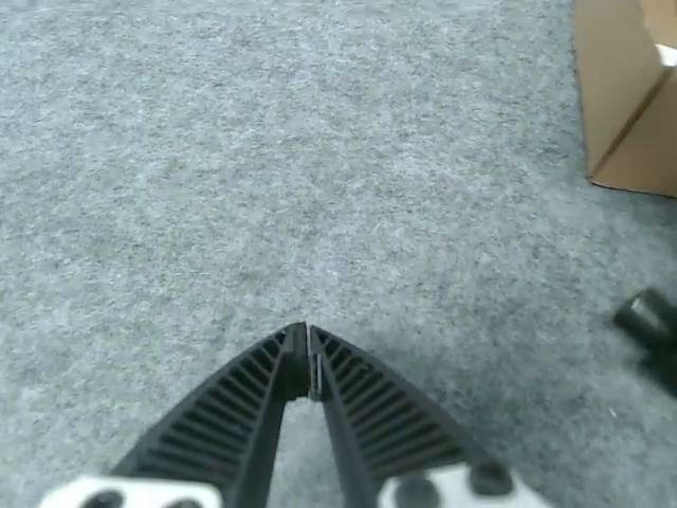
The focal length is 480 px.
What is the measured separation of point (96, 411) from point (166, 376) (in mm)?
26

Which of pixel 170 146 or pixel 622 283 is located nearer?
pixel 622 283

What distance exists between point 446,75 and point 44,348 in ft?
0.765

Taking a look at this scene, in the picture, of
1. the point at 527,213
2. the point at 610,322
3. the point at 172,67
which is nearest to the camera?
the point at 610,322

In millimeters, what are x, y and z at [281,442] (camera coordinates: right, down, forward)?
(-19, 66, 168)

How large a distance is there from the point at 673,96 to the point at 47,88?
292 millimetres

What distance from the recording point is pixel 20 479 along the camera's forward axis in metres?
0.160

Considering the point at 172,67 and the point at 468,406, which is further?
the point at 172,67

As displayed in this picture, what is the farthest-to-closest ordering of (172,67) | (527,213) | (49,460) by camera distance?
(172,67) → (527,213) → (49,460)

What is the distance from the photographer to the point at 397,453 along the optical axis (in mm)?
81

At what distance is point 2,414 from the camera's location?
171 millimetres

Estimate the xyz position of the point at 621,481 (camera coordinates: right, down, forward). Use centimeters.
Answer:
(9.8, 7.8, 16.4)

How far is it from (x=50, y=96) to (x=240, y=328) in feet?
0.558

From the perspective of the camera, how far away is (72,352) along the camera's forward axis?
0.183m

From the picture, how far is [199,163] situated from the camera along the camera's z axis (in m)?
0.230

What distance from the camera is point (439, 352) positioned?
0.185m

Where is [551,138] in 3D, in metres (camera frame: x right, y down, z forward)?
(0.108, -0.059, 0.242)

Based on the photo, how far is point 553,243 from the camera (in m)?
0.211

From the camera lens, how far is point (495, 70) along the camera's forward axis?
267 mm

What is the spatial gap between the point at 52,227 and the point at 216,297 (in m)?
0.083

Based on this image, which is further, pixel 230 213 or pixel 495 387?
pixel 230 213

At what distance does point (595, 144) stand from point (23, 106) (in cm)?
28.4

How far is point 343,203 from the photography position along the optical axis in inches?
8.63
